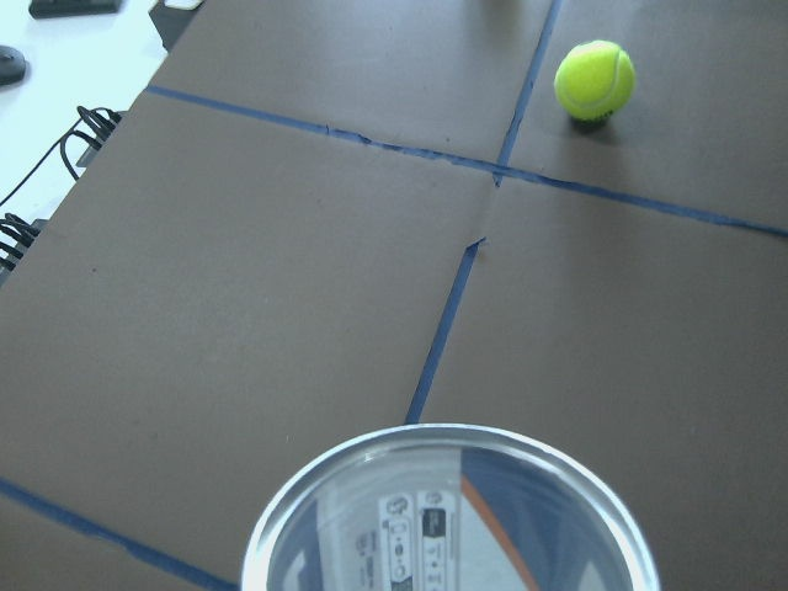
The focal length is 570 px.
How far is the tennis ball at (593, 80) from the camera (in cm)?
52.5
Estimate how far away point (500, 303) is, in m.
0.47
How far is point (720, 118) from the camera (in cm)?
54.3
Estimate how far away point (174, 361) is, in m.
0.47
